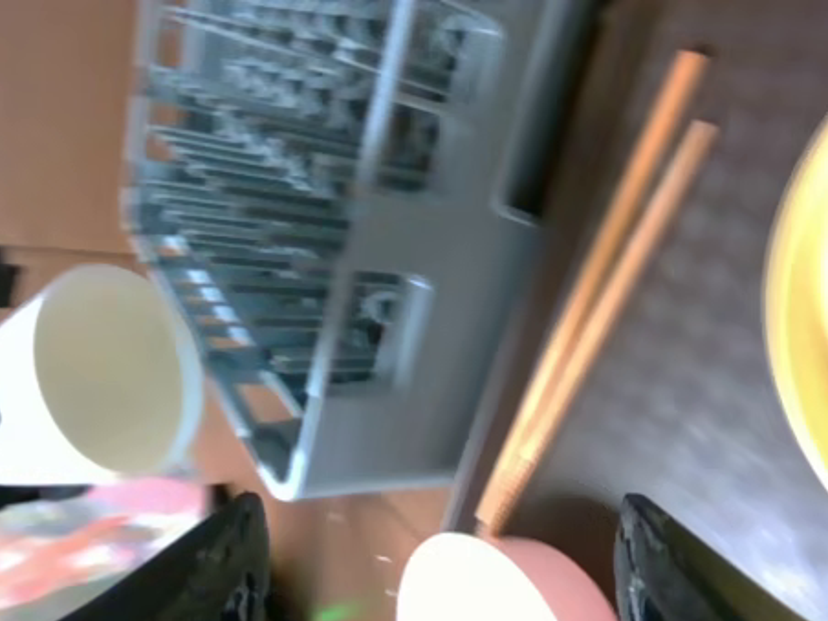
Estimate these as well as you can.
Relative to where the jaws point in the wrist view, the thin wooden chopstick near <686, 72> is 6.6 cm up.
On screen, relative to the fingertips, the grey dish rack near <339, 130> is higher.
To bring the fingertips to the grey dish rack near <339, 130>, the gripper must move 7.0 cm to the left, 2.2 cm up and 37.3 cm forward.
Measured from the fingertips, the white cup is 16.0 cm away.
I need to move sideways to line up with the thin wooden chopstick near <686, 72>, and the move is 9.6 cm to the right.
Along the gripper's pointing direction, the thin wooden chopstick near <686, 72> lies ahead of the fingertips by 17.8 cm.
